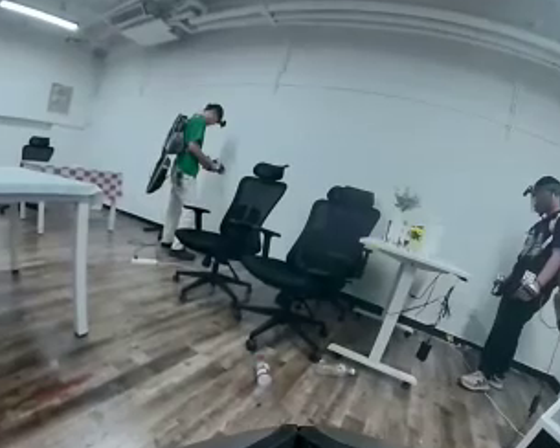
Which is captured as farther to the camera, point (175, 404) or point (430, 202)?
point (430, 202)

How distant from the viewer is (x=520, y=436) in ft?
3.228

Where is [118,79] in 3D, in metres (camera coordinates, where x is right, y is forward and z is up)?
(-2.863, 4.597, 2.705)

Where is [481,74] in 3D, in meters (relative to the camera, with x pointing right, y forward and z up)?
(1.867, 2.246, 1.537)

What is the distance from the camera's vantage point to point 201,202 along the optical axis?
3.549 metres

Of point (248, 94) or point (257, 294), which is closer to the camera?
point (257, 294)

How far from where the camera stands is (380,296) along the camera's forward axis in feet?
8.301

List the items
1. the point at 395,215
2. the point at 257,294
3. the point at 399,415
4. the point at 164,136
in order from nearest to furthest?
the point at 399,415 < the point at 395,215 < the point at 257,294 < the point at 164,136

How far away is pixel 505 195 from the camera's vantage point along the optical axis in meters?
2.091

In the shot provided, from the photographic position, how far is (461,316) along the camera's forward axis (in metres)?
2.177

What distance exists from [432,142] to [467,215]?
0.749 meters

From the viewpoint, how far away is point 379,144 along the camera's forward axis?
2635 millimetres

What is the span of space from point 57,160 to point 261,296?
5051 mm

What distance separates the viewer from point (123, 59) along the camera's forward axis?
459.5 cm

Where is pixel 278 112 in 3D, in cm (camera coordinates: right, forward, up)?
(-2.6, 314.8, 125.7)

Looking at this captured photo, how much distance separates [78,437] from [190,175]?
101.65 inches

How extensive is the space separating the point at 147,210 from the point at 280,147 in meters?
2.241

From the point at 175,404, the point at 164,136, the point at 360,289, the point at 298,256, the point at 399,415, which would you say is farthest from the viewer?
the point at 164,136

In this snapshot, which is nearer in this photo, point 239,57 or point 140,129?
point 239,57

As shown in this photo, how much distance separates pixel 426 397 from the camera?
1.276m

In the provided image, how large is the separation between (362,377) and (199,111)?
3.651 meters

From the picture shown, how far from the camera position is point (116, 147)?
4.450 metres

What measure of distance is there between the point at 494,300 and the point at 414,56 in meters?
2.494
